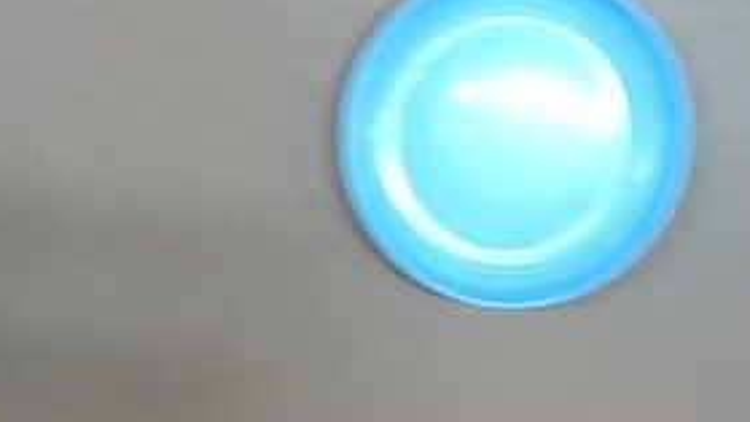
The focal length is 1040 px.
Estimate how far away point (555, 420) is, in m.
0.646
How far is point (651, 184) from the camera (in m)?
0.607
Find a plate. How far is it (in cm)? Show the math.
Location: (517, 106)
Edge pixels: (340, 135), (692, 135)
Span in pixels = 692 − 340 = 352 px
Real span ≈ 20.3 cm
Distance from the camera = focal length × real span / span in pixels = 1040 × 20.3 / 352 = 60.0 cm
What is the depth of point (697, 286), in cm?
63.1
